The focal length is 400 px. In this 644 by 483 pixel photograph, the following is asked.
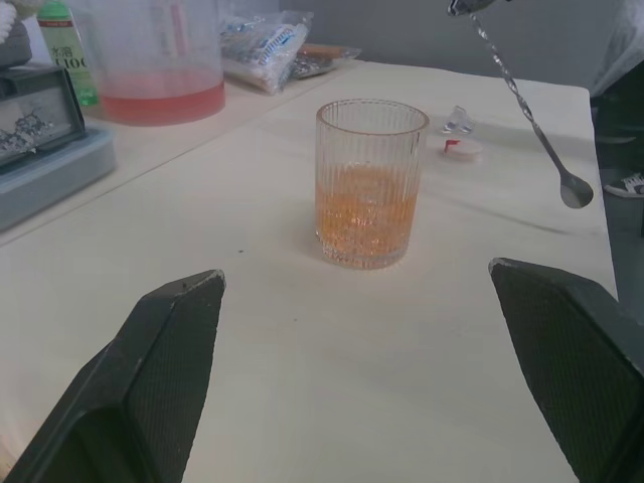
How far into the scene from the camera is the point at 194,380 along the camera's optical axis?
0.255 ft

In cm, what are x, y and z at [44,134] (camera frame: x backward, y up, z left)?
(-32.7, 8.9, 22.9)

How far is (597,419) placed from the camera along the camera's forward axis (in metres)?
0.064

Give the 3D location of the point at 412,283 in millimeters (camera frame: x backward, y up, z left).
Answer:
(-253, -27, -58)

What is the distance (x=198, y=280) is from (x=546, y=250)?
271mm

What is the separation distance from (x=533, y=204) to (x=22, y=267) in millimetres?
388

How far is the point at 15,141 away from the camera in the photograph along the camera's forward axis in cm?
30.7

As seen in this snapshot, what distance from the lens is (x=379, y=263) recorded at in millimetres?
265

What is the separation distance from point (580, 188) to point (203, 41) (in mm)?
430

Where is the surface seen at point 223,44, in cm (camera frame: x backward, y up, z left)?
(-63.1, 31.3, 15.5)

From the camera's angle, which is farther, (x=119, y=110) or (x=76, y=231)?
(x=119, y=110)

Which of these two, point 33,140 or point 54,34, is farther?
point 54,34

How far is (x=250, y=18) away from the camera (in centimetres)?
65.6

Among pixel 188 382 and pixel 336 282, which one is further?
pixel 336 282

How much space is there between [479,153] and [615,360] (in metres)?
0.388

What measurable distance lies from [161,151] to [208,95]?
0.401 feet

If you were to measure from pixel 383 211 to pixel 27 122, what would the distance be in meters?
0.289

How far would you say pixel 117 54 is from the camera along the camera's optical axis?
428 mm

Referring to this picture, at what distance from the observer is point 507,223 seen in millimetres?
311

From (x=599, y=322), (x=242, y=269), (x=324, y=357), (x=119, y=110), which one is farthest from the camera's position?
(x=119, y=110)

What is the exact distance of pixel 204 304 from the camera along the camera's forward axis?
0.087 m

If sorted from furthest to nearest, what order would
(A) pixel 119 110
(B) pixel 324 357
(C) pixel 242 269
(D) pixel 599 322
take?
(A) pixel 119 110
(C) pixel 242 269
(B) pixel 324 357
(D) pixel 599 322

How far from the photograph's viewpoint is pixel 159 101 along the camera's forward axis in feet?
1.508
